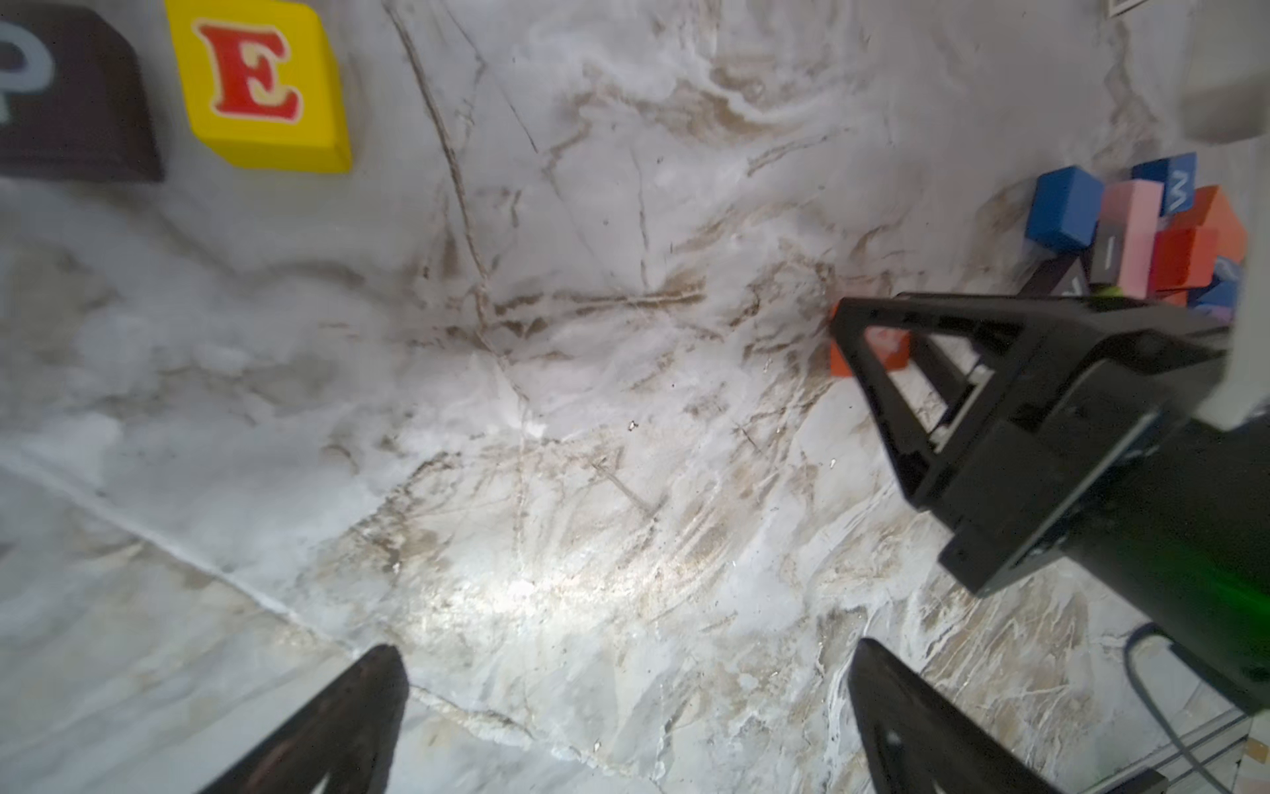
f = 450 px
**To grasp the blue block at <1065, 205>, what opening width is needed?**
1.2 in

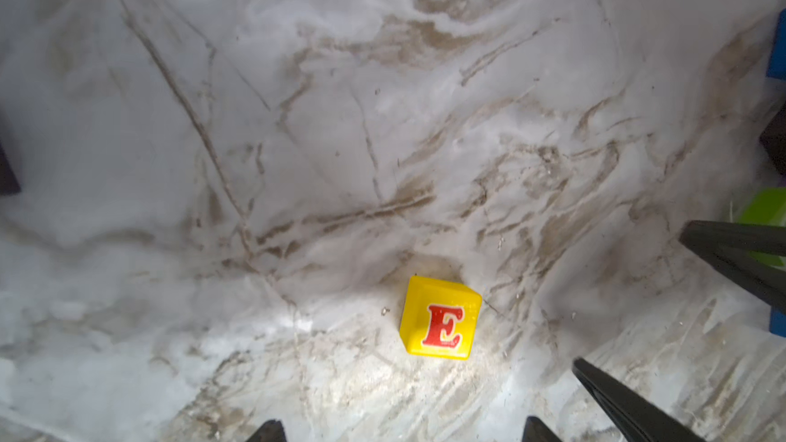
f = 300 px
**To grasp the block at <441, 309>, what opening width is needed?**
1.2 in

